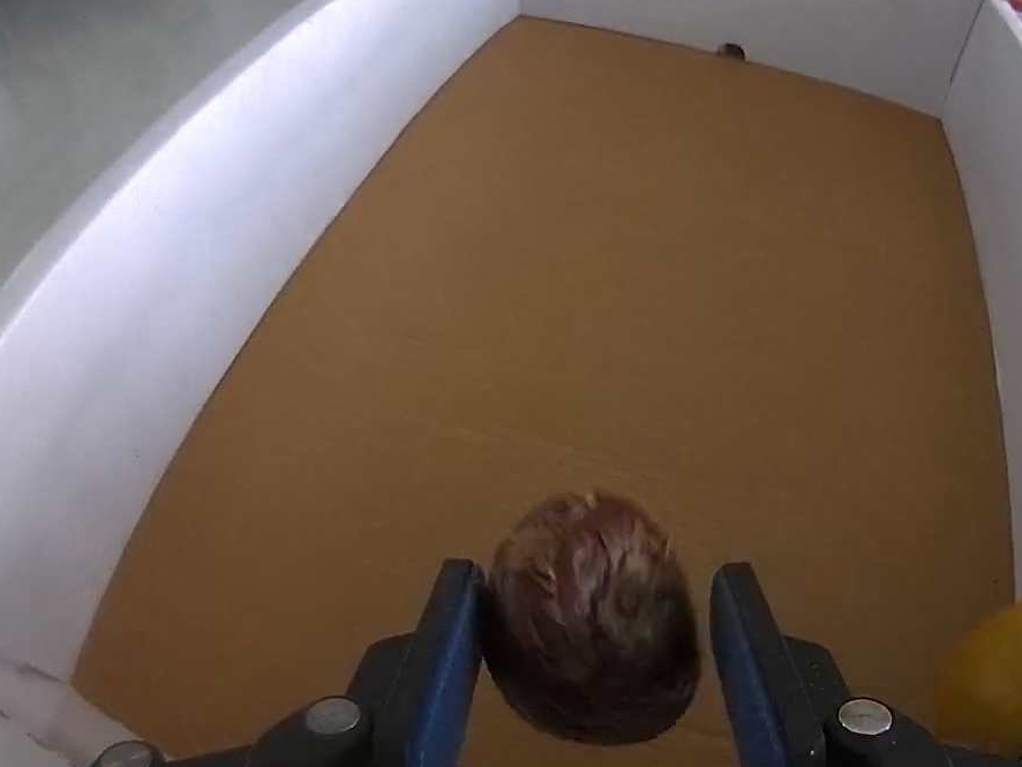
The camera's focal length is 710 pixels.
the shrivelled dark fruit at pixel <586, 631> physical width: 3.2cm
